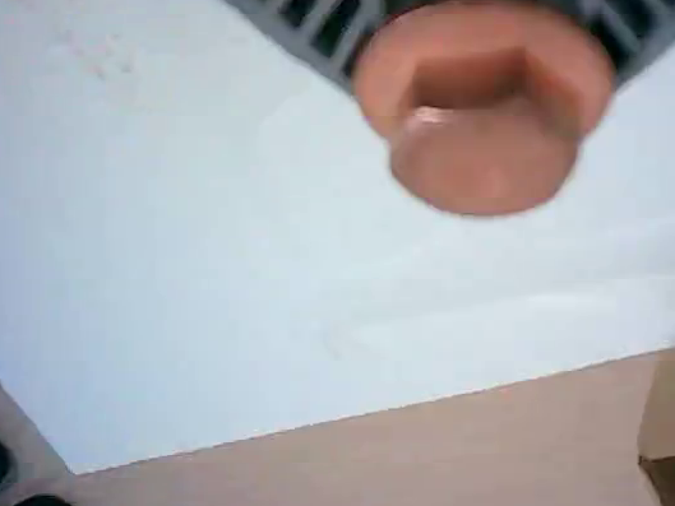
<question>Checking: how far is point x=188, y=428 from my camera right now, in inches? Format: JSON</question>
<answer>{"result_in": 9.3}</answer>
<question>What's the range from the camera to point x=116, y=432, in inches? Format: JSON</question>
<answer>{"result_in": 8.9}</answer>
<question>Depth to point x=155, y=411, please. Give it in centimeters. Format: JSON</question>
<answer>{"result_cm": 23.1}</answer>
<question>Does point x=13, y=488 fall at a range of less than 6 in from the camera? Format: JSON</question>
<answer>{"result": false}</answer>
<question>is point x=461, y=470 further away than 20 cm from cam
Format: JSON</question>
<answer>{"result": true}</answer>
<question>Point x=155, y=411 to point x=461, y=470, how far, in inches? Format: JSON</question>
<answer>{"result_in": 5.4}</answer>
